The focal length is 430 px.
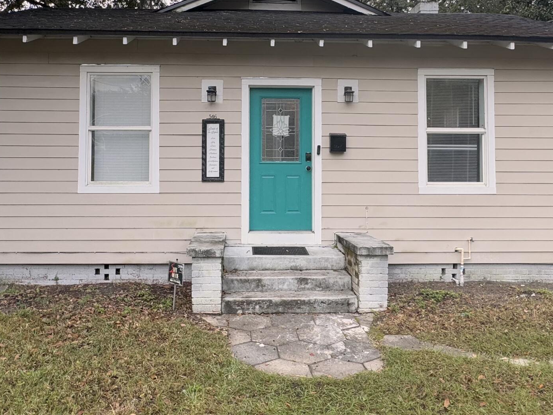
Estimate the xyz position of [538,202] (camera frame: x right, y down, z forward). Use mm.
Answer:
(3196, -121, 5568)

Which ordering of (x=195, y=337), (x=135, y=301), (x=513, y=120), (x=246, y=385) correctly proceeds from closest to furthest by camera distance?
(x=246, y=385), (x=195, y=337), (x=135, y=301), (x=513, y=120)

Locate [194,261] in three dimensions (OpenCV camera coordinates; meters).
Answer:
(-0.81, 0.49, 4.26)

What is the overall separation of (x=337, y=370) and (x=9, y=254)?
3.95 meters

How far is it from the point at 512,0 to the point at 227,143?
12321mm

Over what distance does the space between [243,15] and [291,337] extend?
442cm

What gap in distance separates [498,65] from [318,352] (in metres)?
4.14

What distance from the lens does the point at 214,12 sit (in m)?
6.19

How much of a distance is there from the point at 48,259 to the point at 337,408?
3.79 meters

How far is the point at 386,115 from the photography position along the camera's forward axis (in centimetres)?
532

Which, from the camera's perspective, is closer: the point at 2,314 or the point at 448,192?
the point at 2,314

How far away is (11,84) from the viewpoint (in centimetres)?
475

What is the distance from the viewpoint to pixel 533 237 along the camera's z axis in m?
5.61

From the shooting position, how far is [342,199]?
5353mm

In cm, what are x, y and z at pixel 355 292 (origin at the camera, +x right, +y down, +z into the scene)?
(77, 81, 457)

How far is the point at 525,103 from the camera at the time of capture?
542cm

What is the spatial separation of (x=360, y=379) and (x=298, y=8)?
17.5 feet

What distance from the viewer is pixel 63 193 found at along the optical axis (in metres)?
4.96

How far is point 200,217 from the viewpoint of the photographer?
17.0ft

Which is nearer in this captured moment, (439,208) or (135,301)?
(135,301)

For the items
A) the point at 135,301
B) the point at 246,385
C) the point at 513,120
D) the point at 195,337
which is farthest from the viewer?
the point at 513,120

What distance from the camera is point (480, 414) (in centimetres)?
285
